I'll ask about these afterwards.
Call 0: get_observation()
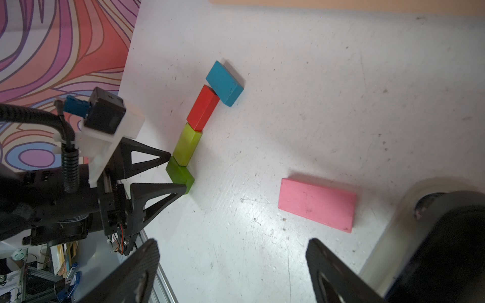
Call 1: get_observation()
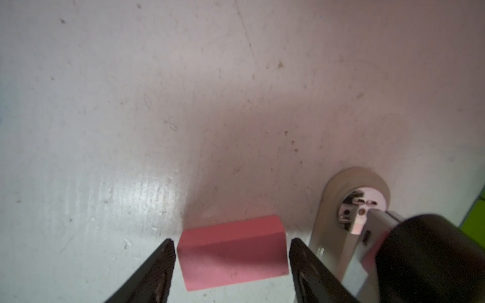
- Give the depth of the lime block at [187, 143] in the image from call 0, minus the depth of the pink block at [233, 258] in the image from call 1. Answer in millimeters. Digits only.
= 176
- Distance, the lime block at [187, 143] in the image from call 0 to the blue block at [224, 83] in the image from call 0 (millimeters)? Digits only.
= 104
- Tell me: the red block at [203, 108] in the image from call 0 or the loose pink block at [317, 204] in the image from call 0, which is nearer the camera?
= loose pink block
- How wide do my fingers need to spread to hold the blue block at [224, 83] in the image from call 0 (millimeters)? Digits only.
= 33
